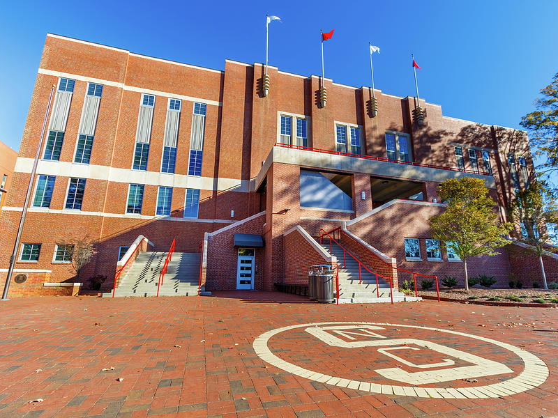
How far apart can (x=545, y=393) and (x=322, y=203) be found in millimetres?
16393

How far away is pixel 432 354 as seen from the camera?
418 cm

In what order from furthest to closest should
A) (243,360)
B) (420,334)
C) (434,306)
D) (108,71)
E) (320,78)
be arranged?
(320,78), (108,71), (434,306), (420,334), (243,360)

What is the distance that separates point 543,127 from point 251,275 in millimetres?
24113

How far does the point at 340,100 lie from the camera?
94.3ft

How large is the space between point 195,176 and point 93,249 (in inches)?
358

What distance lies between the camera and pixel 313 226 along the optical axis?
17973 mm

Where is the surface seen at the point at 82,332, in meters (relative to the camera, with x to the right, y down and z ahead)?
(-3.94, 2.49, 5.71)

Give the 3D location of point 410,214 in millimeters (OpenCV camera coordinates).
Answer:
(9003, 398, 18698)

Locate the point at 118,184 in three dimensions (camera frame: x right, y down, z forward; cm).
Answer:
(-1258, -190, 2217)

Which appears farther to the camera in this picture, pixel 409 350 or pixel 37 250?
pixel 37 250

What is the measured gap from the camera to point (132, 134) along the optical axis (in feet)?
76.9

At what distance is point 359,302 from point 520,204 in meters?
24.1

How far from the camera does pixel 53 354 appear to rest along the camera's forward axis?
4262 millimetres

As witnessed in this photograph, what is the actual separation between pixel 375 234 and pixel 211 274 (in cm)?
1097

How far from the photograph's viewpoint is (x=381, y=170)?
20.0 m

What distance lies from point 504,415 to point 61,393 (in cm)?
425

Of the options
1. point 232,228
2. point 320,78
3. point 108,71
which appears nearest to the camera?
point 232,228

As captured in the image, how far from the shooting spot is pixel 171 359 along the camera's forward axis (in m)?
4.01

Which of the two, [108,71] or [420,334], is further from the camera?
[108,71]

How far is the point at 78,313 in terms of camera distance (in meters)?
8.35

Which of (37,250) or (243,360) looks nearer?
(243,360)

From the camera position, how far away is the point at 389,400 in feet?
8.83
